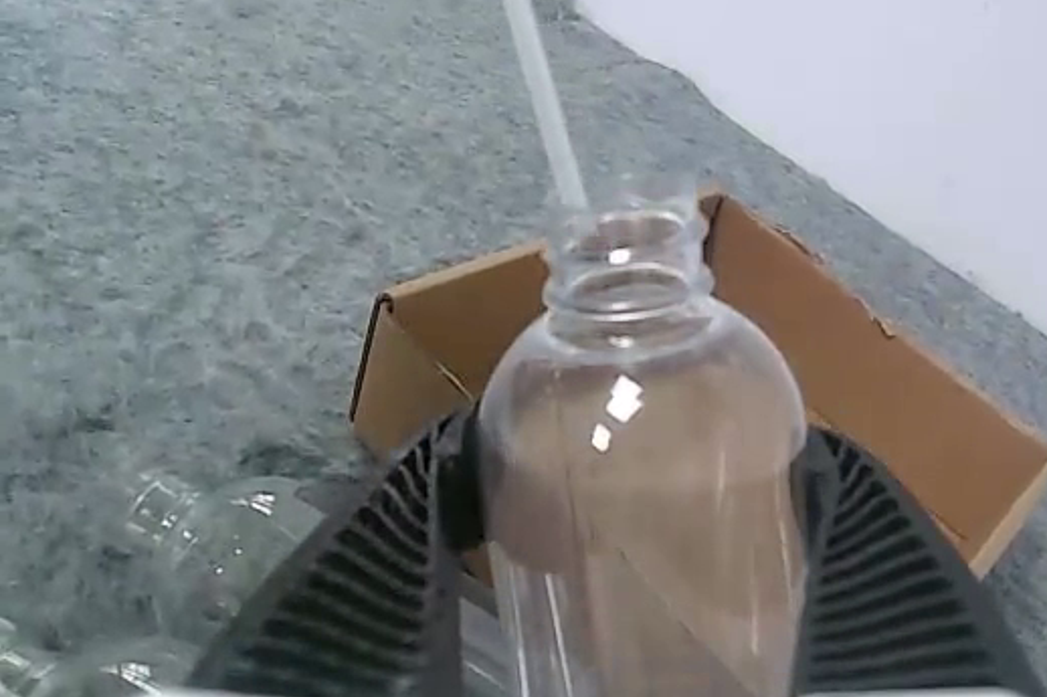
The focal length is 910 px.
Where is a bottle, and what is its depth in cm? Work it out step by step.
Pixel: (641, 419)
Edge pixels: (484, 459), (793, 459)
Size in pixels = 793 − 484 = 309 px
Physical size ≈ 4.0 cm
Distance from the camera = focal length × physical size / size in pixels = 910 × 4.0 / 309 = 11.8 cm
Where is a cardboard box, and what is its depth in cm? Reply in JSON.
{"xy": [427, 378], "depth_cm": 24.0}
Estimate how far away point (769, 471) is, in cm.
11.4
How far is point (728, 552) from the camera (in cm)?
11.2
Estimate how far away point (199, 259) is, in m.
0.302
